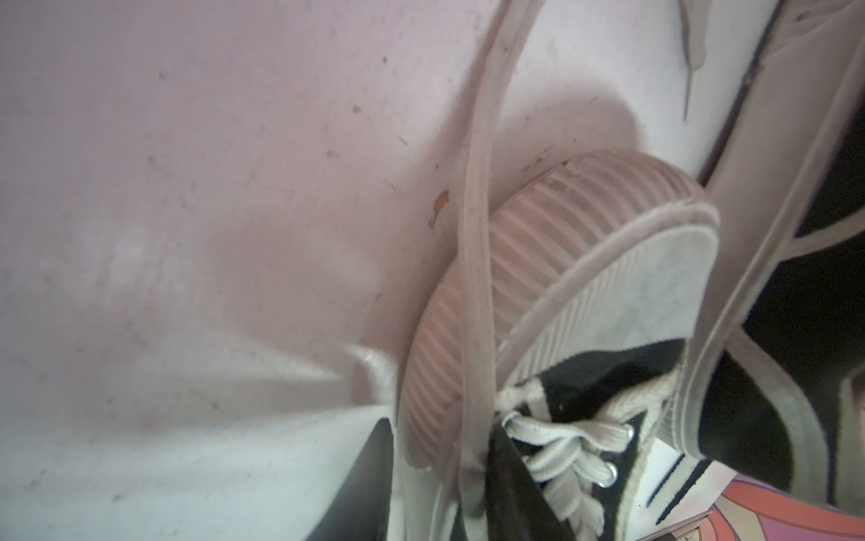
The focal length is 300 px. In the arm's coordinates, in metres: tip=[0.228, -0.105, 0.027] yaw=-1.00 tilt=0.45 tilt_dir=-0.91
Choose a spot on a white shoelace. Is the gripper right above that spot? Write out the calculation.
White shoelace: pixel (569, 463)
Where the gripper would land: (433, 437)
Offset right in the image ≈ 0.040 m
Offset up in the image ≈ -0.012 m
Image right, in the arm's axes = (cos(yaw), sin(yaw)) = (cos(-1.00), sin(-1.00)) = (0.540, -0.841)
Image up, in the arm's axes = (-sin(yaw), cos(yaw)) = (0.841, 0.540)
Move = offset right × image right + offset up × image up = 0.040 × (0.540, -0.841) + (-0.012) × (0.841, 0.540) = (0.012, -0.040) m
New position = tip + move = (0.228, -0.105) + (0.012, -0.040) = (0.240, -0.145) m
Length of the move = √(0.012² + (-0.040)²) = 0.042 m
Lined up (within 0.02 m)? 0.042 ≥ 0.02, so no
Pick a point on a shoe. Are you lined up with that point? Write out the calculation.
Shoe: pixel (752, 415)
Where the gripper would land: (433, 437)
Offset right in the image ≈ 0.111 m
Offset up in the image ≈ -0.007 m, ignoring height (the point only appears above the landing spot because of the viewpoint)
Image right, in the arm's axes = (cos(yaw), sin(yaw)) = (cos(-1.00), sin(-1.00)) = (0.540, -0.841)
Image up, in the arm's axes = (-sin(yaw), cos(yaw)) = (0.841, 0.540)
Move = offset right × image right + offset up × image up = 0.111 × (0.540, -0.841) + (-0.007) × (0.841, 0.540) = (0.054, -0.097) m
New position = tip + move = (0.228, -0.105) + (0.054, -0.097) = (0.282, -0.202) m
Length of the move = √(0.054² + (-0.097)²) = 0.111 m
Lined up (within 0.02 m)? 0.111 ≥ 0.02, so no
